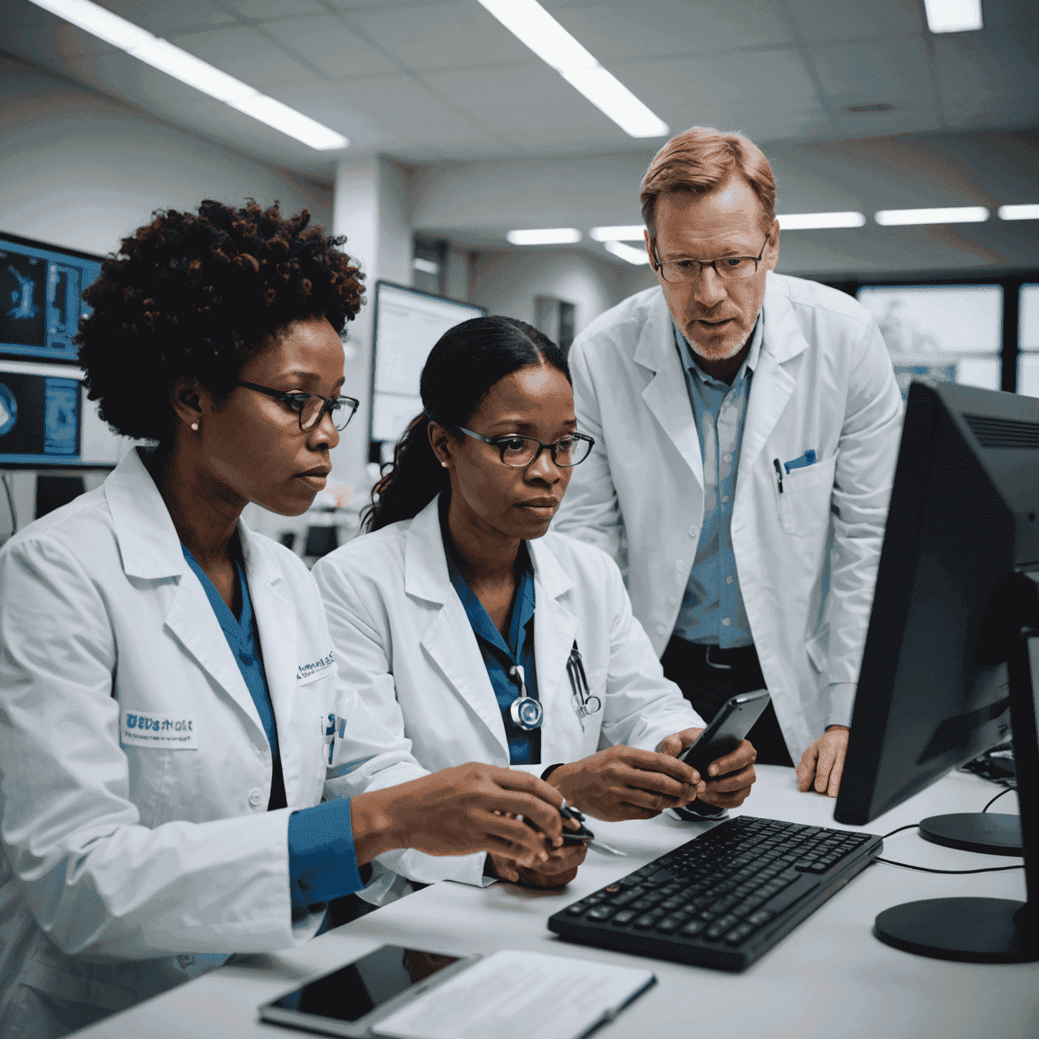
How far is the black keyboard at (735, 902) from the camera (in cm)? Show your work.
Endpoints: (549, 927), (881, 841)
Real size ≈ 30.7 cm
Size in pixels = √((881 − 549)² + (927 − 841)²) = 343 px
Focal length ≈ 1010 px
Distance = focal length × real size / size in pixels = 1010 × 30.7 / 343 = 90.4 cm
